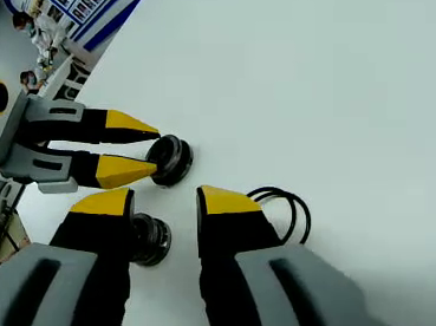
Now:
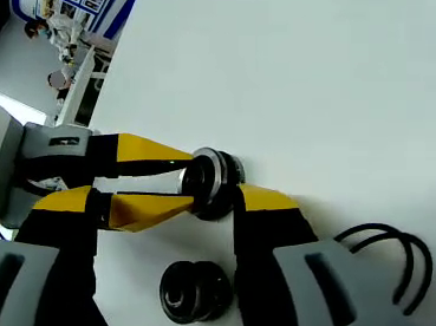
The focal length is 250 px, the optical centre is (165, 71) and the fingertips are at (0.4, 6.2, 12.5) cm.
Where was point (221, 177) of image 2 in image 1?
[176, 157]
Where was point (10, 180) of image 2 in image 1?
[14, 135]
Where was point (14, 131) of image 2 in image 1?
[23, 98]
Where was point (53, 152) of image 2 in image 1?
[53, 118]
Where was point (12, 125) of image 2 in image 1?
[22, 93]
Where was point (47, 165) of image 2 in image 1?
[46, 128]
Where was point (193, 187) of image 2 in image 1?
[155, 157]
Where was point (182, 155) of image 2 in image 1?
[152, 129]
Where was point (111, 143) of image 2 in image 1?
[101, 115]
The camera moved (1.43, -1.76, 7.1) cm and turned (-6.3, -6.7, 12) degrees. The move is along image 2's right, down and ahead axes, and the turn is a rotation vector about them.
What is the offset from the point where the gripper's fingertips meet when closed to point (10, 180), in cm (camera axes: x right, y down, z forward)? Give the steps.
Same point in image 1: (14, 135)
Lens distortion: too large to triangulate
Depth ≈ 13.9 cm
Right of the camera ≈ -10.9 cm
Down from the camera ≈ 7.6 cm
From the fingertips = (right, down, depth) - fingertips = (-10.9, 7.6, 13.9) - (0.4, 6.2, 12.5) = (-11.3, 1.4, 1.4) cm
Would the fingertips close on that exact spot? no
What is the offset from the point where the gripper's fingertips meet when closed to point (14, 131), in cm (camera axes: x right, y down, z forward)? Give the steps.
Same point in image 1: (23, 98)
Lens distortion: too large to triangulate
Depth ≈ 14.3 cm
Right of the camera ≈ -10.1 cm
Down from the camera ≈ 4.1 cm
From the fingertips = (right, down, depth) - fingertips = (-10.1, 4.1, 14.3) - (0.4, 6.2, 12.5) = (-10.5, -2.1, 1.8) cm
Would the fingertips close on that exact spot? no
